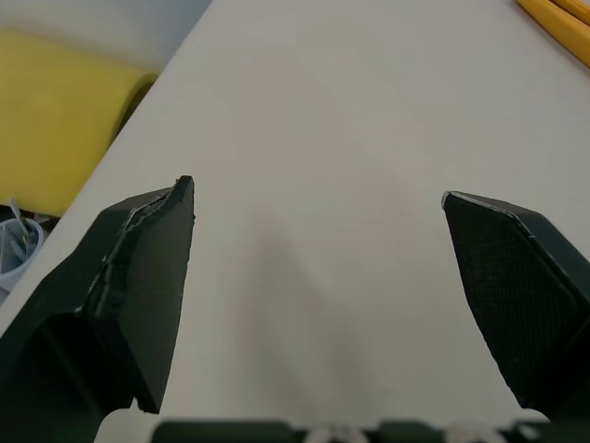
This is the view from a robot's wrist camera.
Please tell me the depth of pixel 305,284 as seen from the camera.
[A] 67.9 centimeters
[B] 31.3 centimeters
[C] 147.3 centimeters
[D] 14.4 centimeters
[D]
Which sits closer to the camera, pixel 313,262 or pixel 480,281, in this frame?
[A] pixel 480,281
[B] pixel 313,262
[A]
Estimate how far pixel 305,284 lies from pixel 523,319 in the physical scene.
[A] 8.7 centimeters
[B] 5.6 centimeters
[A]
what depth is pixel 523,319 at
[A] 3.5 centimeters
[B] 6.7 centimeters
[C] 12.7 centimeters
[B]
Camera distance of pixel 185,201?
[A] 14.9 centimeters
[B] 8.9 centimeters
[B]
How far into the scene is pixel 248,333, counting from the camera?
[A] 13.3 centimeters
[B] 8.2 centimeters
[A]
